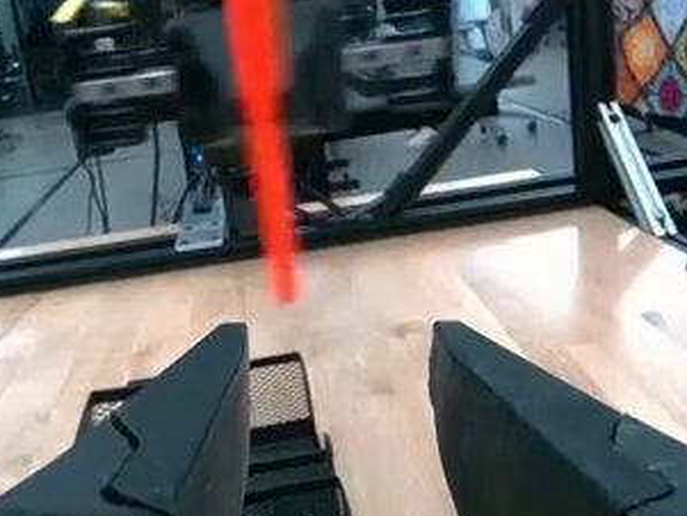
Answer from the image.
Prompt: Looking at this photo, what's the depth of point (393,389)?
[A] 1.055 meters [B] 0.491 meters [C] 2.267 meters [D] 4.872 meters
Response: [B]

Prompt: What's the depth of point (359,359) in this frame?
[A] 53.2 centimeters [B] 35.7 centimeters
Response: [A]

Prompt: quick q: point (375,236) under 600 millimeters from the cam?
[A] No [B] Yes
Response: [A]

